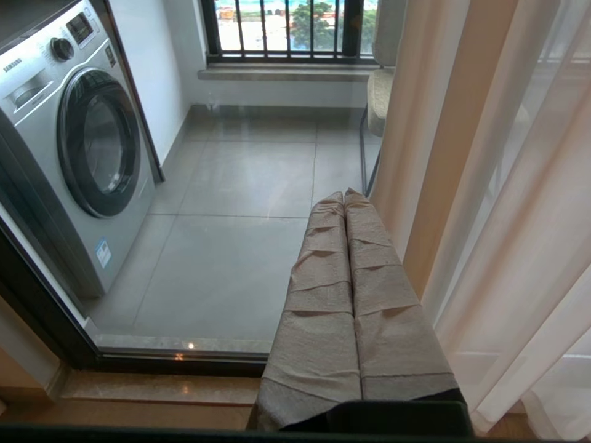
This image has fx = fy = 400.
<question>Of the point at (88, 414) and the point at (119, 260), which lies nearer to the camera?</question>
<answer>the point at (88, 414)</answer>
<question>Quick one: depth of the point at (267, 115) (centimetres)?</question>
<answer>209cm</answer>
<question>Report the depth difference of the point at (148, 395) with respect to the point at (10, 162). (in centimetres)</question>
<answer>18cm</answer>
<question>What's the length of the vector from the point at (148, 395) to the point at (119, 260) (centimetres)?</question>
<answer>50cm</answer>
